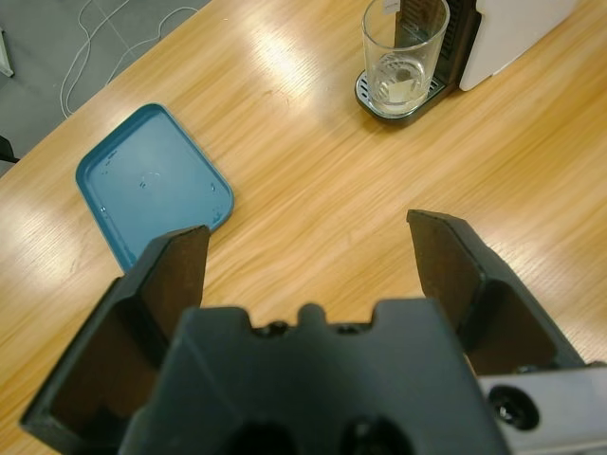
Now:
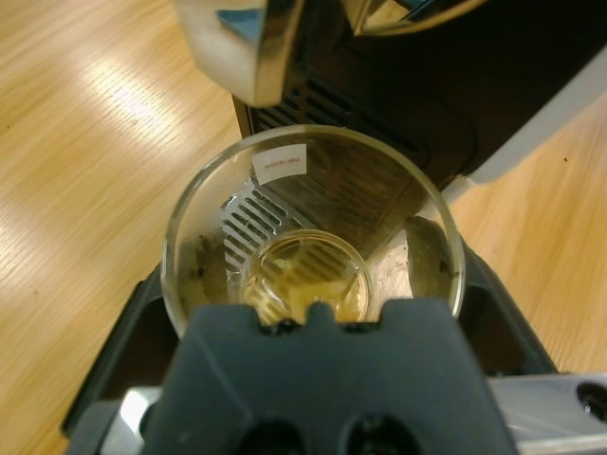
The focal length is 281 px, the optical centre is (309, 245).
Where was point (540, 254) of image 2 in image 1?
[568, 106]
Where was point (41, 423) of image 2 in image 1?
[286, 146]
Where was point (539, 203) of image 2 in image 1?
[581, 78]
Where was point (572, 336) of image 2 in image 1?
[574, 152]
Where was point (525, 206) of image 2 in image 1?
[569, 78]
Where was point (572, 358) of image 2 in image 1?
[569, 163]
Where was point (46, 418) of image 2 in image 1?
[288, 145]
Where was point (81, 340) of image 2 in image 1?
[304, 119]
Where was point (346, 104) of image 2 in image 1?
out of view
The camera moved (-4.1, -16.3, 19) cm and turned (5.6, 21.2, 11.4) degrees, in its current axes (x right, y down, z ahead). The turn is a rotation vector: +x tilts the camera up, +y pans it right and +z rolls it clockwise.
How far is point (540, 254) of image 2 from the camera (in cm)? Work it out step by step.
Match in image 1: (568, 106)
Lens distortion: too large to triangulate
Estimated depth ≈ 19.6 cm
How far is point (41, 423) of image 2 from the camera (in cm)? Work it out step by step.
Match in image 1: (286, 146)
Lens distortion: too large to triangulate
Estimated depth ≈ 13.9 cm
